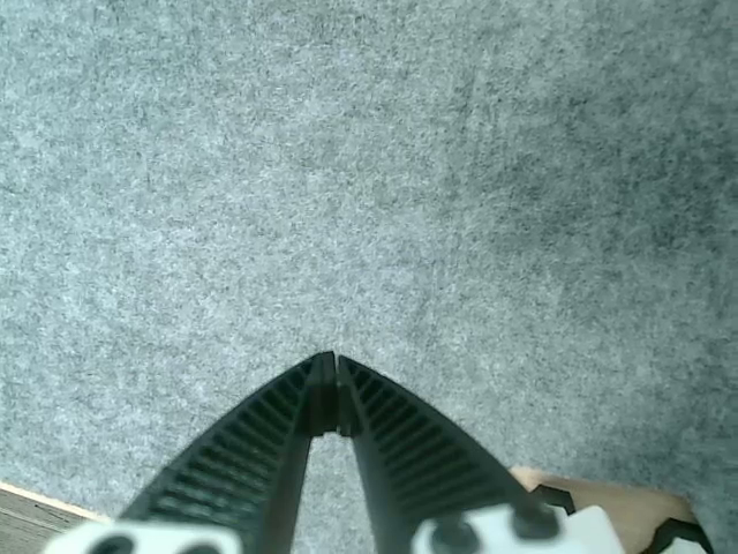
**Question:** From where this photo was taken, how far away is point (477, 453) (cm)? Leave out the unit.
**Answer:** 9.5

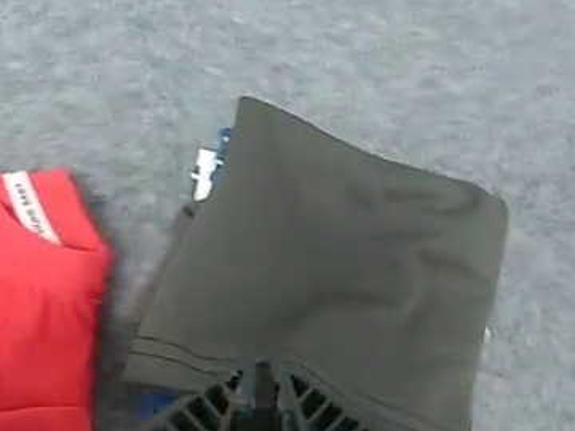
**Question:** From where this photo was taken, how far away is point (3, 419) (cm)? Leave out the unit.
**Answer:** 29.6

